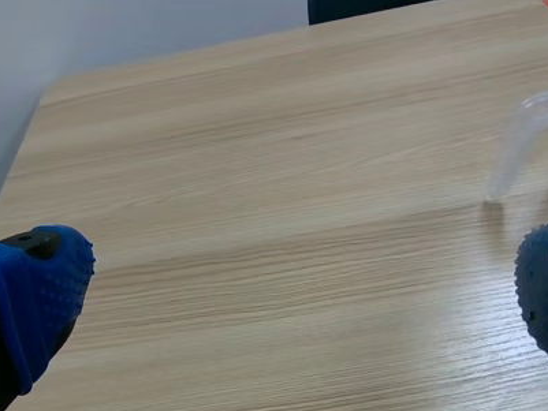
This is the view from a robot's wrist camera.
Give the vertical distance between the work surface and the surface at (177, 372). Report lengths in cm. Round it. 0 cm.
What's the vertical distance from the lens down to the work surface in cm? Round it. 31 cm.
